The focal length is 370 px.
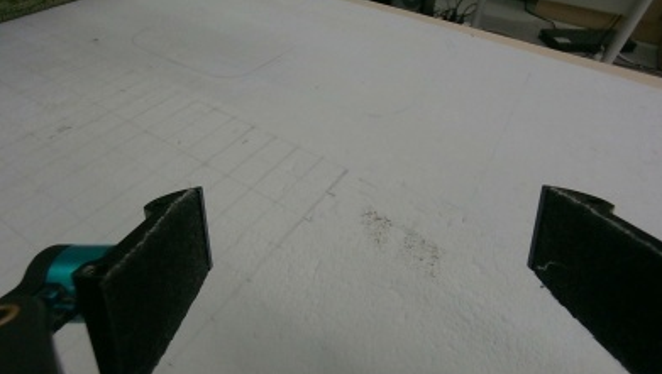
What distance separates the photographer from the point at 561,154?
0.848ft

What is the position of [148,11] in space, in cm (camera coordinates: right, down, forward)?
(-20.4, -19.7, 40.8)

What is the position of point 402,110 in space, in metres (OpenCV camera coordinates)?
(0.055, -0.059, 0.287)

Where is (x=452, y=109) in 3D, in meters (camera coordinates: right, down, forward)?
(0.097, -0.062, 0.293)

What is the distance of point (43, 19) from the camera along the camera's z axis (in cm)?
37.8

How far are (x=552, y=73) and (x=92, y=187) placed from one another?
0.39 metres

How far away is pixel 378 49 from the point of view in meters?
0.36

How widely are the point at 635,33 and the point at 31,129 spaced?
8.384 feet

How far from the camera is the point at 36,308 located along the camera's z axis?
5.5cm

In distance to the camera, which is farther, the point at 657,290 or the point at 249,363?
the point at 249,363

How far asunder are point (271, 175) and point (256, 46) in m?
0.18

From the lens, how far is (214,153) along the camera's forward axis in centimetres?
24.2

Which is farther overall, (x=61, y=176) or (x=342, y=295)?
(x=61, y=176)

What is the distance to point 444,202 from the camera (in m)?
0.22

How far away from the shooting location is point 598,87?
0.33m

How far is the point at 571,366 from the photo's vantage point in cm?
15.7

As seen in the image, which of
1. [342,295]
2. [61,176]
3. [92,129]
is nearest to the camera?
[342,295]

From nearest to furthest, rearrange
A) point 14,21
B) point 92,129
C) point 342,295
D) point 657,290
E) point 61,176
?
1. point 657,290
2. point 342,295
3. point 61,176
4. point 92,129
5. point 14,21

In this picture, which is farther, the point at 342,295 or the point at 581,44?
the point at 581,44

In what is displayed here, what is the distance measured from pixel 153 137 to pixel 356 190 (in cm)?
14.4

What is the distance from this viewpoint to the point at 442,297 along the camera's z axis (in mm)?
177

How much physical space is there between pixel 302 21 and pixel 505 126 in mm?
246

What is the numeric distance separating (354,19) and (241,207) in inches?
11.59
